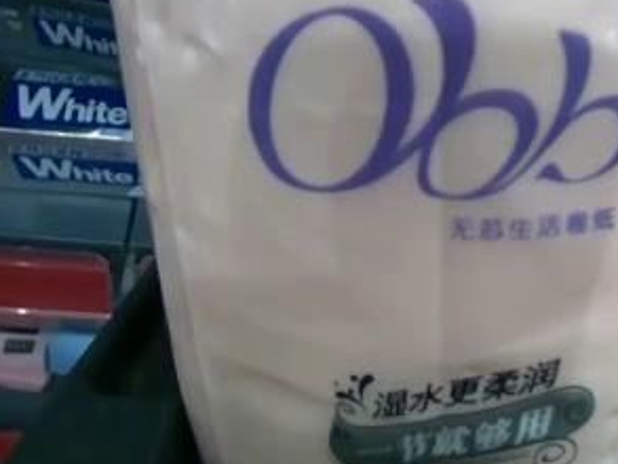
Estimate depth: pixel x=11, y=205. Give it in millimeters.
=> The depth is 398 mm.
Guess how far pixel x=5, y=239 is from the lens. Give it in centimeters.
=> I'd say 39.1 cm.
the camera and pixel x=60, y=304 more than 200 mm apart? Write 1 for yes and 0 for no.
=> 1
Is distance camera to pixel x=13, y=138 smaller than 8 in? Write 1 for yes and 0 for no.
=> 0
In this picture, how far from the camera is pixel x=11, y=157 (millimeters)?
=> Somewhere near 376 mm.
